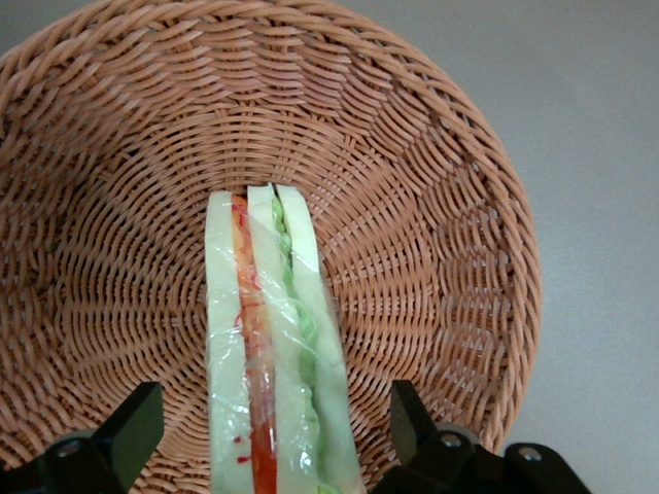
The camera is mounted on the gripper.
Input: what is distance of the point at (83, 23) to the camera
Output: about 6.4 in
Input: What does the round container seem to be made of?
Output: It seems to be made of woven wicker or a similar material.
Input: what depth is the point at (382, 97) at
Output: about 7.4 in
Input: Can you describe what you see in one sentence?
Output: A plastic-wrapped sandwich with pale bread, a reddish-orange filling and a green leafy filling lies in a round brown woven basket on a grey surface, with two dark gripper fingers at the bottom of the view.
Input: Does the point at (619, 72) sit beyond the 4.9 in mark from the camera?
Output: yep
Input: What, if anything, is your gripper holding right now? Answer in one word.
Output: Nothing
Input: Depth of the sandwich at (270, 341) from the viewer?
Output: about 5.7 in
